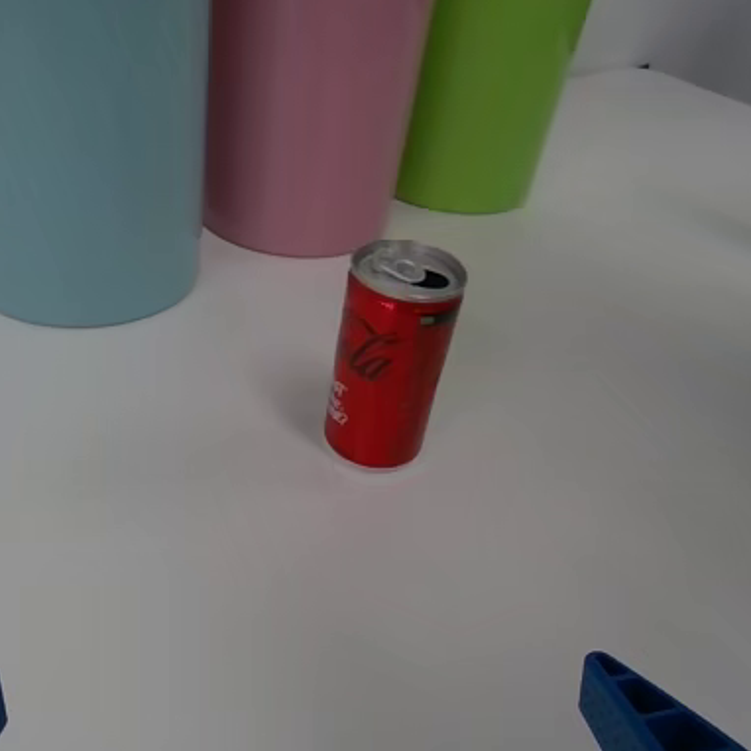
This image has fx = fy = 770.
How wide is the small red aluminium can seen at <390, 354> from the gripper's point of view?
1. 5.0cm
2. 10.8cm
1
Camera-to-small red aluminium can seen at <390, 354> range?
1. 51.2cm
2. 34.4cm
3. 15.5cm
4. 23.1cm
2
Roughly how long would you say the small red aluminium can seen at <390, 354> is?
1. 24.0cm
2. 5.1cm
3. 11.1cm
3
